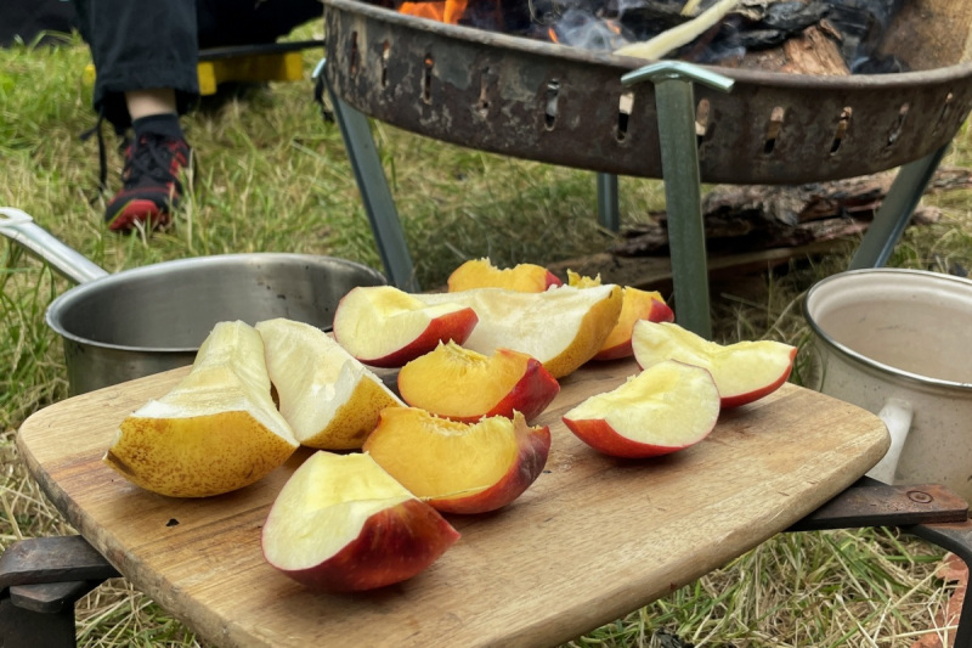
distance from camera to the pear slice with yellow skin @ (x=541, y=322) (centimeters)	65
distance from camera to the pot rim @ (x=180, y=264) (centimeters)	89
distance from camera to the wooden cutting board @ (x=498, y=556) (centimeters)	54
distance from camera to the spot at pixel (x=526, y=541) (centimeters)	55
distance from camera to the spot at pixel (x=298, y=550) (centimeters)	52
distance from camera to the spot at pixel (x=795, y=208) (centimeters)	114
